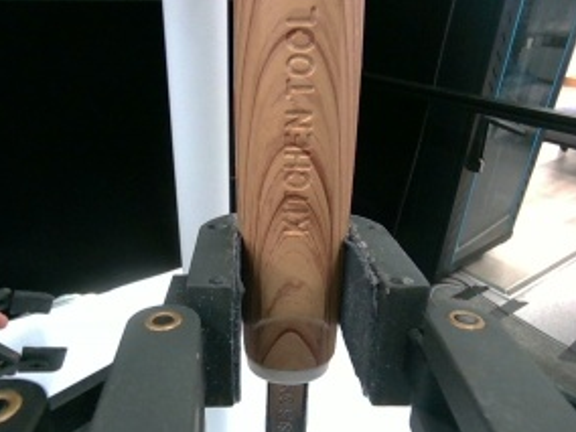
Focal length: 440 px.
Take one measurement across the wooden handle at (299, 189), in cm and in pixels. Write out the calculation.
Real size ≈ 2.3 cm
Edge pixels: (238, 189), (349, 189)
Size in pixels = 349 - 238 = 111 px
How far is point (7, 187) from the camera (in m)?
1.08
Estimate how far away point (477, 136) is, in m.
1.45
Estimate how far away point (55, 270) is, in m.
1.22
